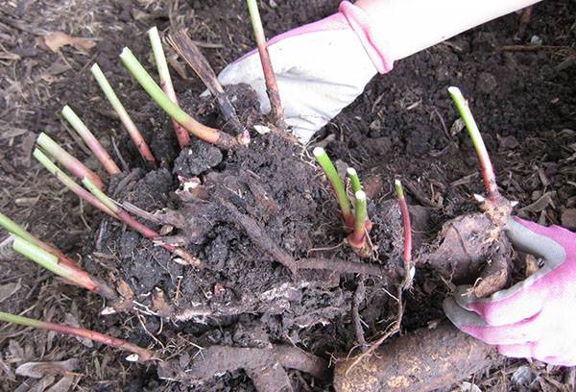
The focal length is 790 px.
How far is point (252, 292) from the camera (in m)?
0.684
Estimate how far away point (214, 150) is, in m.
0.677
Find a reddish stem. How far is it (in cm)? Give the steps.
Location: (99, 338)
Edges: (40, 322), (153, 355)
Apparent span = sqrt((153 - 40)**2 + (355 - 322)**2) = 118 px
Real span ~ 10.1 cm
Distance = focal length * real span / apparent span = 790 * 10.1 / 118 = 67.6 cm
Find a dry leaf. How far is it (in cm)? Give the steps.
Location: (47, 368)
Edges: (16, 372), (79, 363)
Apparent span = sqrt((79 - 16)**2 + (372 - 363)**2) = 64 px
Real span ~ 6.0 cm
Distance = focal length * real span / apparent span = 790 * 6.0 / 64 = 74.1 cm
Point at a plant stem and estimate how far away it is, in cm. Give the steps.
Location: (166, 83)
Edges: (152, 28), (184, 146)
Apparent span = sqrt((184 - 152)**2 + (146 - 28)**2) = 122 px
Real span ~ 10.8 cm
Distance = focal length * real span / apparent span = 790 * 10.8 / 122 = 69.9 cm
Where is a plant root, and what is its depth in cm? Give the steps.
Location: (251, 362)
Edges: (158, 368), (327, 366)
Apparent span = sqrt((327 - 158)**2 + (368 - 366)**2) = 169 px
Real span ~ 15.3 cm
Distance = focal length * real span / apparent span = 790 * 15.3 / 169 = 71.5 cm
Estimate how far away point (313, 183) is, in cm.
69.5
